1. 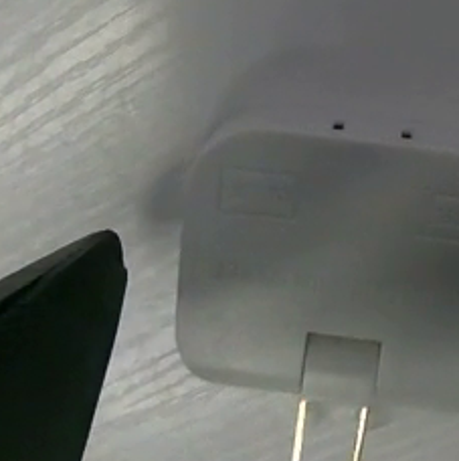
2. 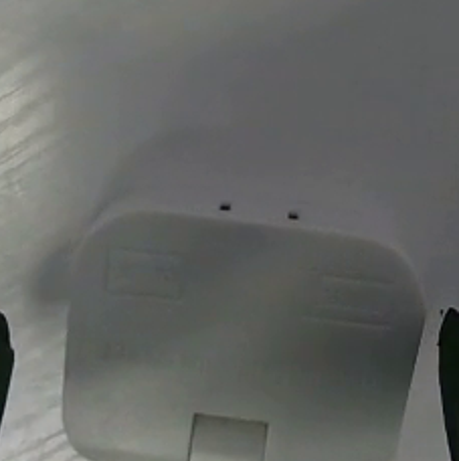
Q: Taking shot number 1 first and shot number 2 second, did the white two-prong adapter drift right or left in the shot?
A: Left.
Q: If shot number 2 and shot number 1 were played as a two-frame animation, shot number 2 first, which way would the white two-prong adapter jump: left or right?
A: Right.
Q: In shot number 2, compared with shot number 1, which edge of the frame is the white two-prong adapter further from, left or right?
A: Right.
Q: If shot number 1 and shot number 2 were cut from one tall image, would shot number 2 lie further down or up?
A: Up.
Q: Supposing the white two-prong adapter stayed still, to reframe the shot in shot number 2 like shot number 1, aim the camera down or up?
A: Down.
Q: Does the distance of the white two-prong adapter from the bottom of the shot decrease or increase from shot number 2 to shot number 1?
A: Increase.
